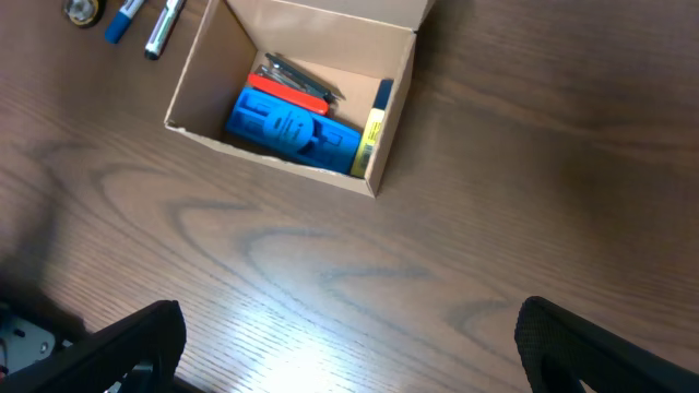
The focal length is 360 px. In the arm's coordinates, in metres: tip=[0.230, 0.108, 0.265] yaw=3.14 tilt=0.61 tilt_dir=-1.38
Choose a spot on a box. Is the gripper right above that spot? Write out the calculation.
Box: at (345, 38)
Spot straight below the gripper: (382, 274)
Error right in the image: about -0.029 m
Error up in the image: about 0.223 m
Image right, in the arm's axes = (cos(yaw), sin(yaw)) = (cos(3.14), sin(3.14)) = (-1.000, 0.002)
Image up, in the arm's axes = (-sin(yaw), cos(yaw)) = (-0.002, -1.000)
Move = error right * image right + error up * image up = -0.029 * (-1.000, 0.002) + 0.223 * (-0.002, -1.000) = (0.029, -0.223) m
Goal = tip + move = (0.230, 0.108) + (0.029, -0.223) = (0.259, -0.115) m
Length of the move = sqrt(0.029^2 + (-0.223)^2) = 0.225 m
Lined up (within 0.02 m)? 0.225 >= 0.02, so no
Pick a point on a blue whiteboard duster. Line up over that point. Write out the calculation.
Blue whiteboard duster: at (270, 121)
Spot straight below the gripper: (382, 274)
Error right in the image: about -0.115 m
Error up in the image: about 0.158 m
Image right, in the arm's axes = (cos(yaw), sin(yaw)) = (cos(3.14), sin(3.14)) = (-1.000, 0.002)
Image up, in the arm's axes = (-sin(yaw), cos(yaw)) = (-0.002, -1.000)
Move = error right * image right + error up * image up = -0.115 * (-1.000, 0.002) + 0.158 * (-0.002, -1.000) = (0.115, -0.158) m
Goal = tip + move = (0.230, 0.108) + (0.115, -0.158) = (0.345, -0.050) m
Length of the move = sqrt(0.115^2 + (-0.158)^2) = 0.195 m
Lined up to begin with (within 0.02 m)? 0.195 >= 0.02, so no
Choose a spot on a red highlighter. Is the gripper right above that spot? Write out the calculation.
Red highlighter: at (282, 92)
Spot straight below the gripper: (382, 274)
Error right in the image: about -0.104 m
Error up in the image: about 0.193 m
Image right, in the arm's axes = (cos(yaw), sin(yaw)) = (cos(3.14), sin(3.14)) = (-1.000, 0.002)
Image up, in the arm's axes = (-sin(yaw), cos(yaw)) = (-0.002, -1.000)
Move = error right * image right + error up * image up = -0.104 * (-1.000, 0.002) + 0.193 * (-0.002, -1.000) = (0.104, -0.193) m
Goal = tip + move = (0.230, 0.108) + (0.104, -0.193) = (0.334, -0.085) m
Length of the move = sqrt(0.104^2 + (-0.193)^2) = 0.219 m
Lined up (within 0.02 m)? 0.219 >= 0.02, so no
